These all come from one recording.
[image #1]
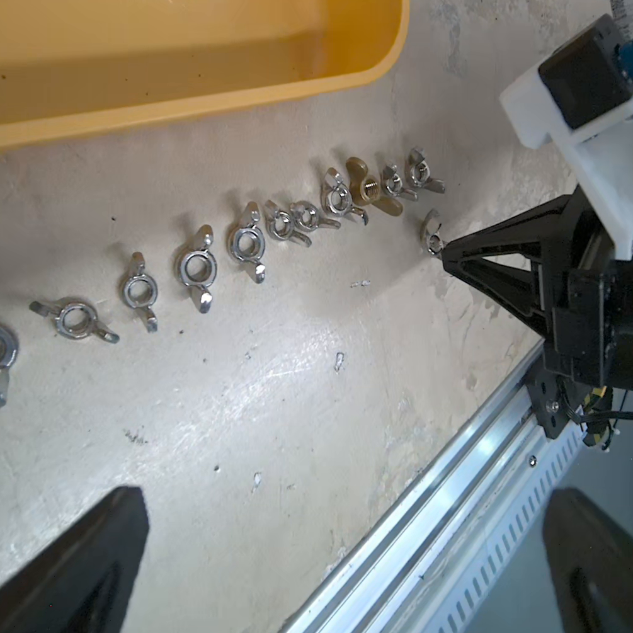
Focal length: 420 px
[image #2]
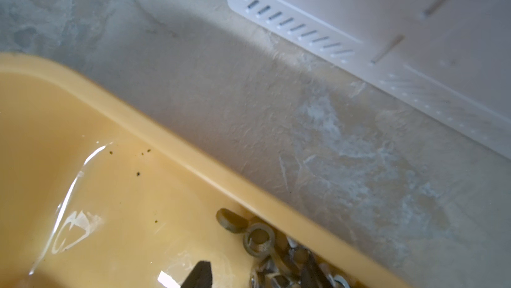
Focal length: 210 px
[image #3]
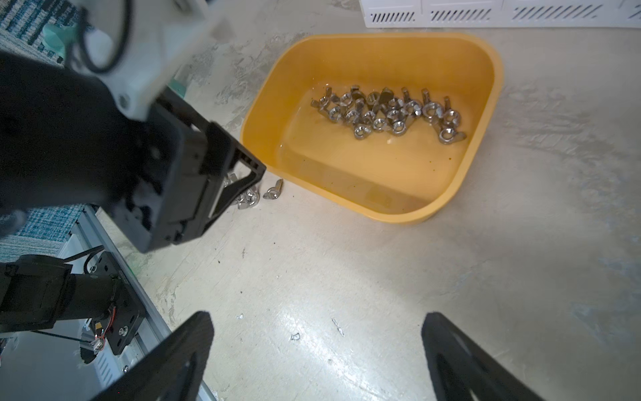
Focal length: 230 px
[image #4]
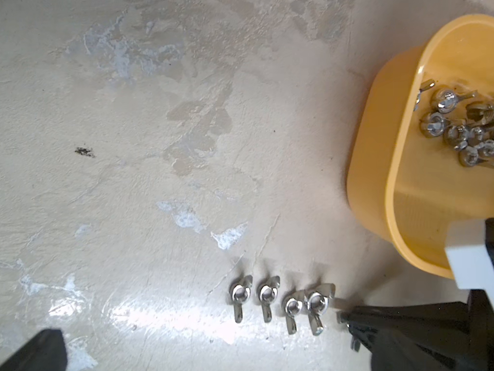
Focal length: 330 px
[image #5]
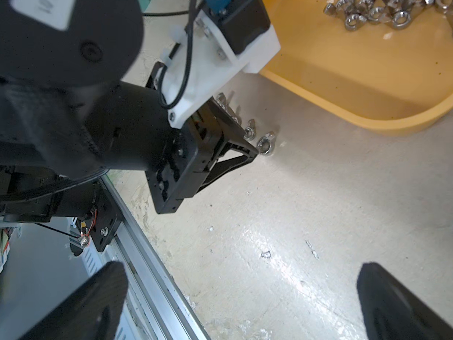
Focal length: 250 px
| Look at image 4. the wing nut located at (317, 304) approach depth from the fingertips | 12.9 cm |
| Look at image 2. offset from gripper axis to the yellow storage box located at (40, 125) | 10.0 cm to the left, 5.6 cm up |
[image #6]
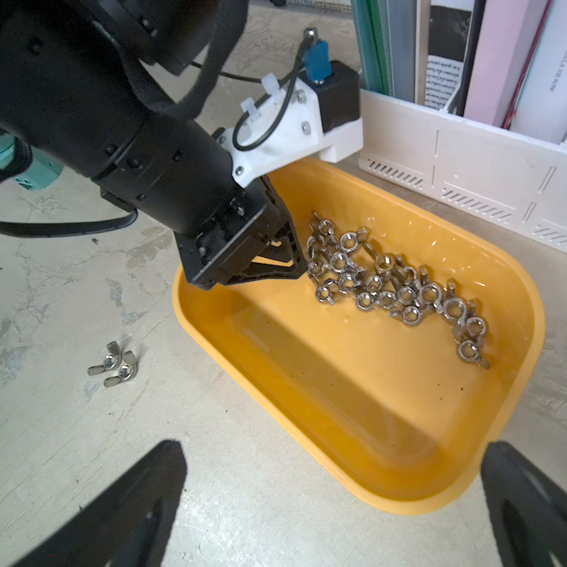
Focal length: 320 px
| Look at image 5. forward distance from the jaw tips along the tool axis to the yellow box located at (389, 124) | 8.6 cm |
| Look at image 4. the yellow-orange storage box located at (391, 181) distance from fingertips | 15.6 cm |
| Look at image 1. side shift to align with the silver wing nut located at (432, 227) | 6.2 cm to the right |
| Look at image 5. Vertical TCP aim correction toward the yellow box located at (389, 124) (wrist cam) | Up |
